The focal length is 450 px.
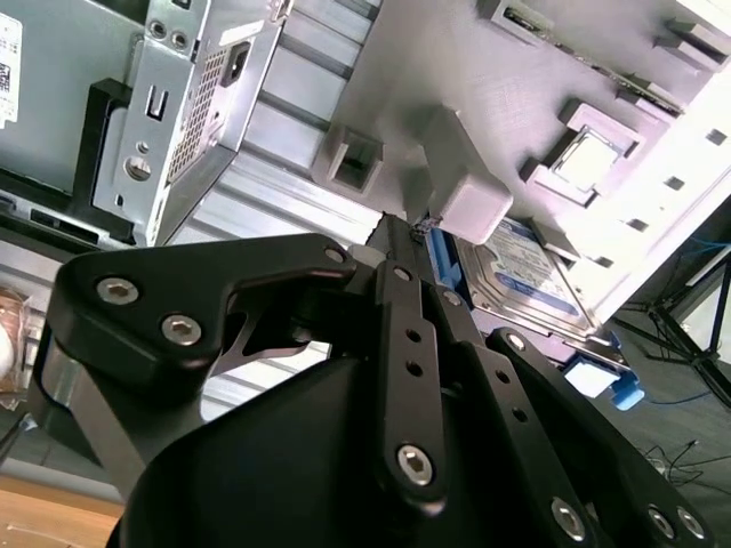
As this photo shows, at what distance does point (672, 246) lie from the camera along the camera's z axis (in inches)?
14.70

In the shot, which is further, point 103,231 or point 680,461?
point 680,461

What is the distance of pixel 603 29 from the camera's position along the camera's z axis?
11.12 inches

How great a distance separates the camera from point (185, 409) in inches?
2.90

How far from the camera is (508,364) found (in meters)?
0.10

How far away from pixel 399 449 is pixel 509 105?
11.74 inches

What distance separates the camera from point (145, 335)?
0.224 ft

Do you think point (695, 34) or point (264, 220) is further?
point (264, 220)

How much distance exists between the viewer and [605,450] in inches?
3.54

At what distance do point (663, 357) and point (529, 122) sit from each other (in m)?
1.36

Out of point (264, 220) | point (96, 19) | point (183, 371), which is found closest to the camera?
point (183, 371)

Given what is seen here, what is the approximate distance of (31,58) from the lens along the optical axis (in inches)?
6.24

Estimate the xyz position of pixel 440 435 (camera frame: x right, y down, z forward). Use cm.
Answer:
(1.2, 2.6, 7.0)

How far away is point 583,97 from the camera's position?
30.6 cm

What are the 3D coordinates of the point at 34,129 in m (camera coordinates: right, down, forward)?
(-0.127, -0.055, 0.172)

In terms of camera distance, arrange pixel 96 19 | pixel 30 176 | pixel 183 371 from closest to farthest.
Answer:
pixel 183 371 → pixel 96 19 → pixel 30 176

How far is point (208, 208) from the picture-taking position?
362mm

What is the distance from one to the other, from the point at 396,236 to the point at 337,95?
20.1cm

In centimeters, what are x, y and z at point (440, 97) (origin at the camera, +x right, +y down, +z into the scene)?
(5.2, -11.9, 30.9)

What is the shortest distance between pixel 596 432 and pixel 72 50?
198mm

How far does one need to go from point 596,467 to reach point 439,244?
19.4cm

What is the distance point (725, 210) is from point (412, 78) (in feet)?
4.35
